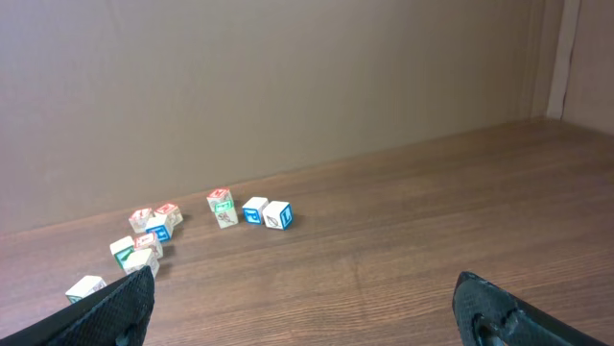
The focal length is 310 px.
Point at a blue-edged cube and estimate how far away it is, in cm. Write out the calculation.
Position in the image: (254, 207)
Edges: (255, 197), (255, 223)
Size in the image = 223 - 197 = 26 px
Actual size ≈ 4.1 cm
Distance from the camera = focal length × actual size / size in the image = 310 × 4.1 / 26 = 48.9 cm
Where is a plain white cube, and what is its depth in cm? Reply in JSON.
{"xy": [78, 289], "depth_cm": 37.7}
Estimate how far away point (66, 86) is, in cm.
53.8
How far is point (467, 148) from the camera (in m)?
0.574
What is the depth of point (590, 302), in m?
0.266
